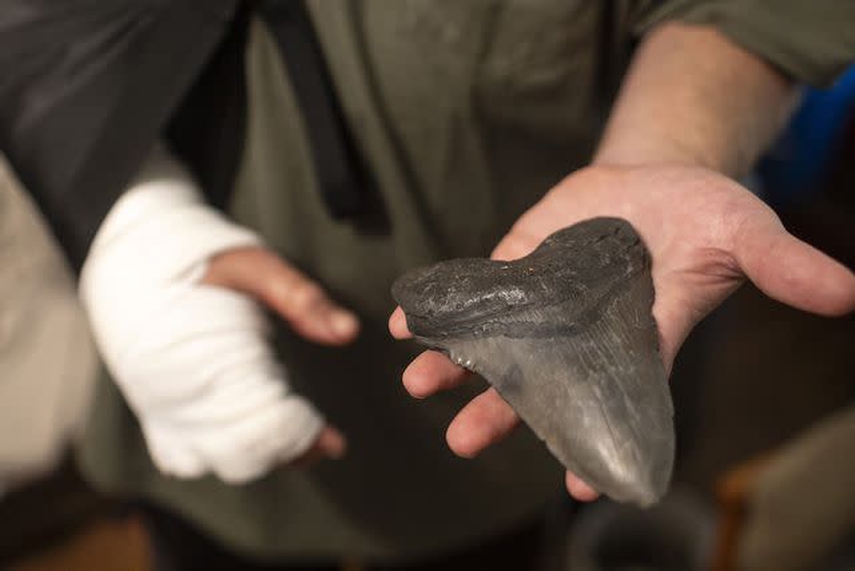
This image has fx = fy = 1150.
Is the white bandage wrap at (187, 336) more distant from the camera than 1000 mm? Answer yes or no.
no
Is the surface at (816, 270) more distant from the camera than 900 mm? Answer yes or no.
no
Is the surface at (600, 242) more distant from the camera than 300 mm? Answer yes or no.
yes
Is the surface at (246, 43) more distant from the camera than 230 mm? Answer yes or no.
yes
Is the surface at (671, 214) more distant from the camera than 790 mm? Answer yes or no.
no
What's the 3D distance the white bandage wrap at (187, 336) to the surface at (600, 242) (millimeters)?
177 mm
